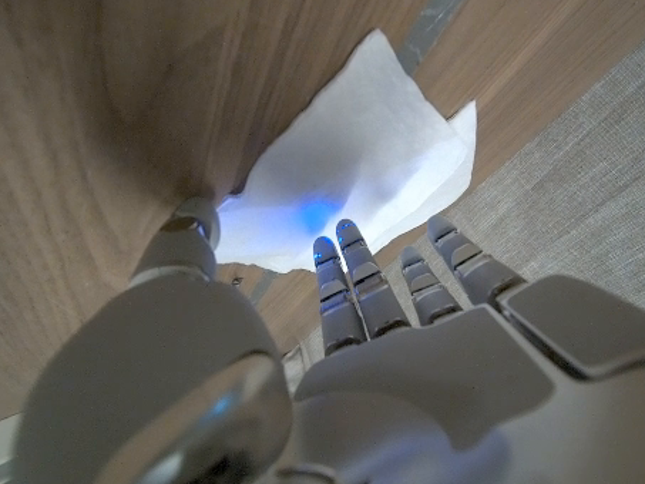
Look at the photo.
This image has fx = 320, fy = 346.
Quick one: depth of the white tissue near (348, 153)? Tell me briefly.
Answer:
Looks like 16.1 cm.
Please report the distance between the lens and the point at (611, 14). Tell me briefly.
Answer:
Close to 18.4 cm.
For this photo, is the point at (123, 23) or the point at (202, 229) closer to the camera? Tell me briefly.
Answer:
Pretty sure it's the point at (123, 23).
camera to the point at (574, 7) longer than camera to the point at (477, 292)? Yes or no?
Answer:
Yes
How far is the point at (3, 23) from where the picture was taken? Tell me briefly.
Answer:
Maybe 7.1 cm.
